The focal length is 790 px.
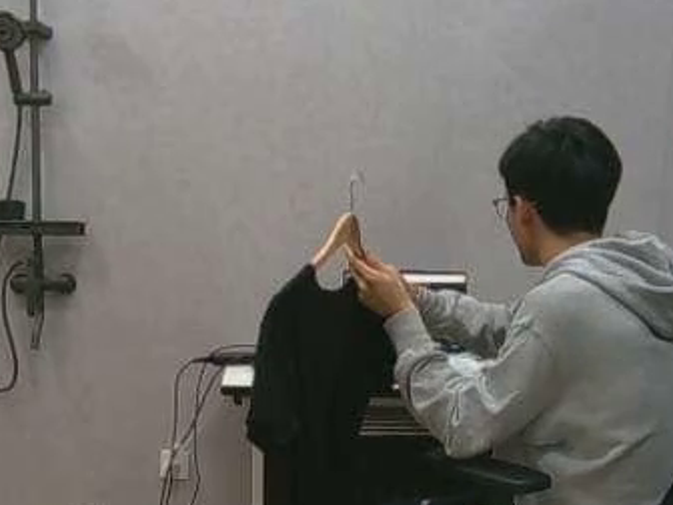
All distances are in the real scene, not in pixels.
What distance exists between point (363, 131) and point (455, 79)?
30.1 cm

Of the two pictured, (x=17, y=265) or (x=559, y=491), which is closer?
(x=559, y=491)

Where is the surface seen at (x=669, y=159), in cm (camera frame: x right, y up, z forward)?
(94.9, 25.8, 242.4)

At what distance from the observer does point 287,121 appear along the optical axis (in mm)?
2354

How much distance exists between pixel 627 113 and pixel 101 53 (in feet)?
5.043

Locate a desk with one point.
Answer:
(239, 375)

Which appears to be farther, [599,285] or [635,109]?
[635,109]

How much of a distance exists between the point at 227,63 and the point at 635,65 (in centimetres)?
117.7

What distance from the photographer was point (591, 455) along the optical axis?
1.306 m

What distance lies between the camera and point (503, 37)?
240.9cm

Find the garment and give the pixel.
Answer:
(313, 387)

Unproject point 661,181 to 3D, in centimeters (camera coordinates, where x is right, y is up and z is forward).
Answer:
(94.2, 19.8, 245.3)

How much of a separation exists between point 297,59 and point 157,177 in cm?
52.9

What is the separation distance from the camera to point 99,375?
2311 millimetres

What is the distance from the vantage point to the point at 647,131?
96.63 inches

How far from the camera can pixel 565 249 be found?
1.473 meters

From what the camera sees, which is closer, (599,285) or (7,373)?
(599,285)

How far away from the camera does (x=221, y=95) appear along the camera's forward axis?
91.85 inches

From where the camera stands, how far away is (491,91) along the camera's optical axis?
240.9cm

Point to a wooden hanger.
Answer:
(335, 235)
